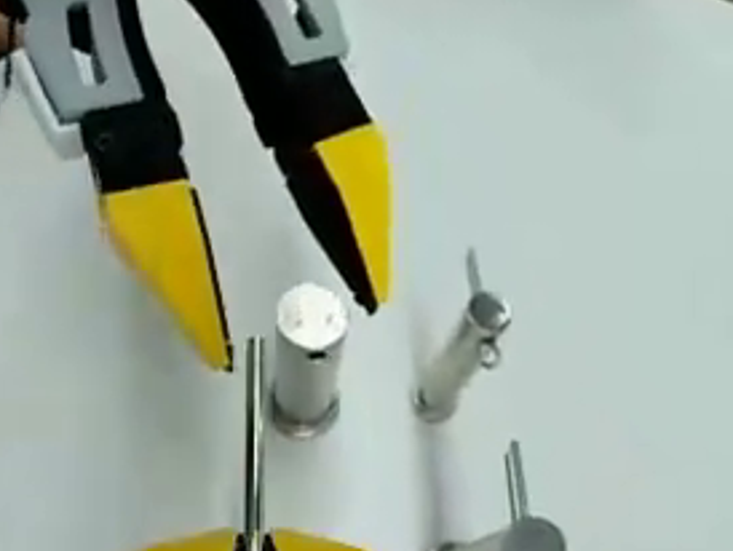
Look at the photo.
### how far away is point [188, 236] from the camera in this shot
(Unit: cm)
12.6 centimetres.

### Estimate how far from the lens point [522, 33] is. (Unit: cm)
38.0 centimetres.

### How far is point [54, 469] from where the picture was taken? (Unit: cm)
16.9 centimetres.

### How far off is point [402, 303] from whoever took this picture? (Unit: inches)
9.1 inches.

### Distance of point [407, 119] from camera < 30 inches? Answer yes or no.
Yes.

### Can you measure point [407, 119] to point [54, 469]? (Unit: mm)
239 millimetres.

